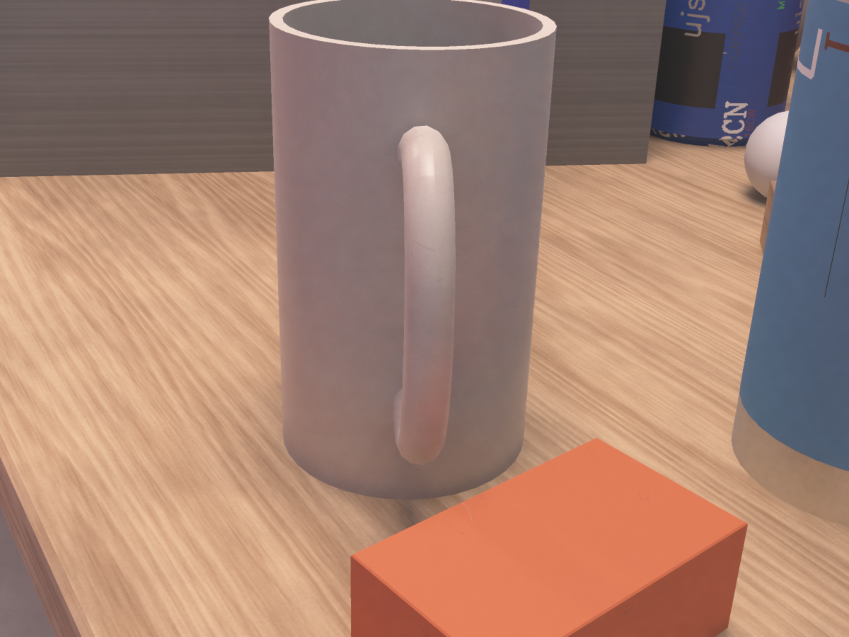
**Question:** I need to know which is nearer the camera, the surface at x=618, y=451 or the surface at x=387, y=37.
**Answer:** surface at x=618, y=451

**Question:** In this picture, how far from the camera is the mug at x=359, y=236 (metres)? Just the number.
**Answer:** 0.236

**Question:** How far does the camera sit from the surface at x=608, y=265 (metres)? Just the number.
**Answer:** 0.403

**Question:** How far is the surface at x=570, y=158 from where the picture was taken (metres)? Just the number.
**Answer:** 0.511

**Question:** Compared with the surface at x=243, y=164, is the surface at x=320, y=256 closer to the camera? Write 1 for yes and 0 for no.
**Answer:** 1

